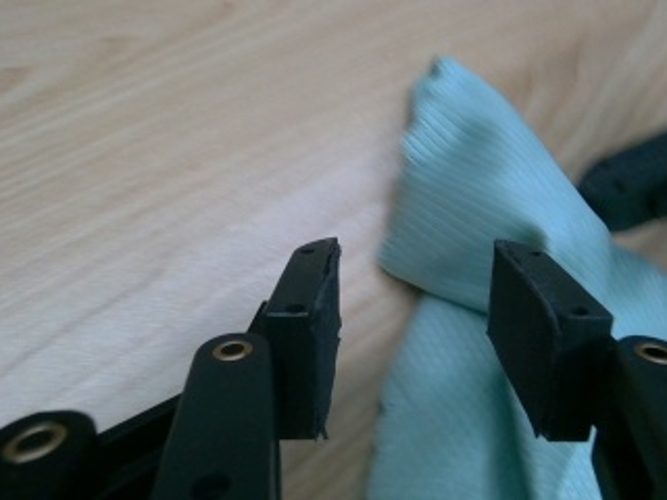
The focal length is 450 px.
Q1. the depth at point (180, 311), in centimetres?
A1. Its depth is about 14 cm.

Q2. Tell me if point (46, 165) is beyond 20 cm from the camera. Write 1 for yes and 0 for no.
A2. 0

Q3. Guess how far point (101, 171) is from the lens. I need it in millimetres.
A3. 155 mm or so.

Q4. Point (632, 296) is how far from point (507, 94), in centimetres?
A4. Around 11 cm, point to point.

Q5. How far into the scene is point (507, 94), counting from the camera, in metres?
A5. The depth is 0.20 m.

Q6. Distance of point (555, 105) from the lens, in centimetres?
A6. Its depth is about 20 cm.

